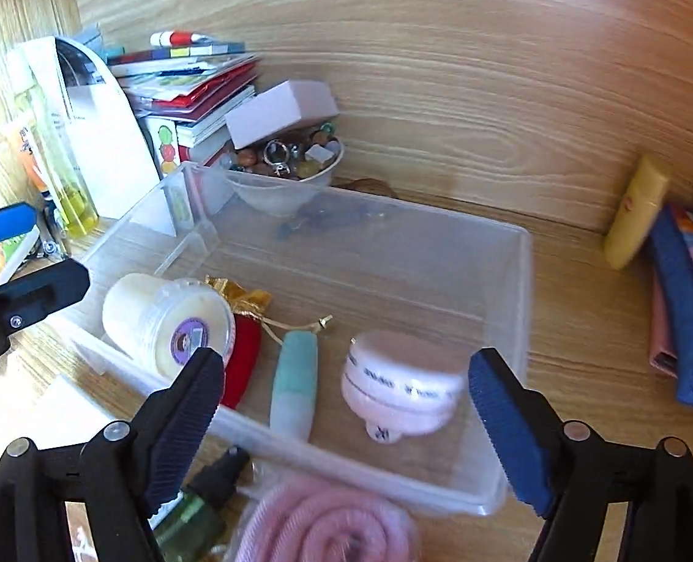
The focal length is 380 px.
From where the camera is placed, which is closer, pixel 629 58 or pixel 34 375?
pixel 629 58

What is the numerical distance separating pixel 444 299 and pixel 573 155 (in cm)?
17.6

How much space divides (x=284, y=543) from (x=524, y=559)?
128mm

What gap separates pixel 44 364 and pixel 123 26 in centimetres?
37.8

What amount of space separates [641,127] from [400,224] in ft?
0.763

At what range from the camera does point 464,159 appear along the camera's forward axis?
319mm

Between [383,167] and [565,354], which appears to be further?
[383,167]

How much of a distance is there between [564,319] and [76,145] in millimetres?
478

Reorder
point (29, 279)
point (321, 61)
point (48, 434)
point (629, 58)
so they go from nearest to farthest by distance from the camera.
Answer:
point (29, 279), point (48, 434), point (629, 58), point (321, 61)

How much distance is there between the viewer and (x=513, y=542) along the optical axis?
0.154 metres

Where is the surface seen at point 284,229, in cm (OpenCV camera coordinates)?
(-4.8, -4.0, 29.3)

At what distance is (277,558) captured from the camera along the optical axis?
0.412 feet

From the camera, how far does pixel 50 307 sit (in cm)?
11.4

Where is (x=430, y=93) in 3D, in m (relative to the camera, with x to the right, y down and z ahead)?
(0.072, -0.158, 0.287)

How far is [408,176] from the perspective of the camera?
0.351m

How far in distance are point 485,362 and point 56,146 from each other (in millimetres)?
400

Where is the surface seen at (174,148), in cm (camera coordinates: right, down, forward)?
(-14.5, -11.0, 28.1)

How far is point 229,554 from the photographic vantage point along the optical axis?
0.421ft

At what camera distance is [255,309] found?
24.2 centimetres

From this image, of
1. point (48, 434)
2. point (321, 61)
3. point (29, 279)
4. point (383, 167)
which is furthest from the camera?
point (383, 167)

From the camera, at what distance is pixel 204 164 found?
0.304 metres

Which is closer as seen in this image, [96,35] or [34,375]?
[34,375]

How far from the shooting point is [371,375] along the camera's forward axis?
0.556ft
